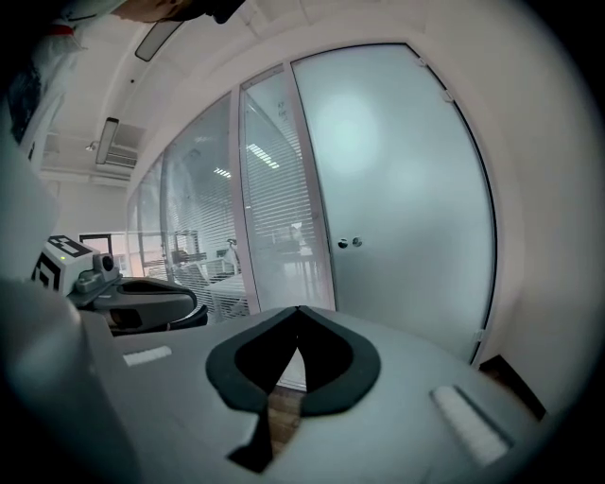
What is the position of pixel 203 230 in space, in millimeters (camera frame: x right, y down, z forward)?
(-664, -50, 855)

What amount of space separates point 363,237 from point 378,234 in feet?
0.213

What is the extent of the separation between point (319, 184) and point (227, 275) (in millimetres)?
743

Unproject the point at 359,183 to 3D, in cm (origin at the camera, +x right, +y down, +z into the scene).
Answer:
(24.7, -23.0, 56.7)

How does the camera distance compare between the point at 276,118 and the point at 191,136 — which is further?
the point at 191,136

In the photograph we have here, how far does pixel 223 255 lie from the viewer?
0.806 m

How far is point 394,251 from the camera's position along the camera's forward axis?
535mm

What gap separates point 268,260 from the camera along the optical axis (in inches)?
28.00

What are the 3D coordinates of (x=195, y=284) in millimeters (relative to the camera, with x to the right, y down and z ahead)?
(-846, 370, 949)

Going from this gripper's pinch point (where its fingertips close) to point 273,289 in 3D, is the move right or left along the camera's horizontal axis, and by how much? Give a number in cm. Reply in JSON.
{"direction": "left", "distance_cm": 14.1}

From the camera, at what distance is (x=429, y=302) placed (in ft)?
1.603

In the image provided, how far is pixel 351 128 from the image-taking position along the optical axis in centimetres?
55.4

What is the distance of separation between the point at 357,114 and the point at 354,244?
62.5cm

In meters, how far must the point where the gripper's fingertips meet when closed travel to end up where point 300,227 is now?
0.550

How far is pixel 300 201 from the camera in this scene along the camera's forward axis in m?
0.638

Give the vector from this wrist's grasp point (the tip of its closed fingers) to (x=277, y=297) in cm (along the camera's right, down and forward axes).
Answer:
(-12.2, 26.2, 60.5)

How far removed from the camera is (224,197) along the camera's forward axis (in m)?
0.772

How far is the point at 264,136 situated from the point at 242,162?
7.32 inches

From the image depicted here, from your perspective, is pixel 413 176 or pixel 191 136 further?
pixel 191 136

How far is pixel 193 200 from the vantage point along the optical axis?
87.9 centimetres

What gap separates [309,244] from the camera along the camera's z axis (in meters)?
0.639

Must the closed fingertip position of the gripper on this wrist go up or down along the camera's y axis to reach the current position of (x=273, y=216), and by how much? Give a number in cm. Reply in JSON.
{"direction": "up", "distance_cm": 15.4}

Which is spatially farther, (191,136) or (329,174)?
(191,136)

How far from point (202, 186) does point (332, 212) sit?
878 millimetres

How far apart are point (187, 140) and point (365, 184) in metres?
1.453
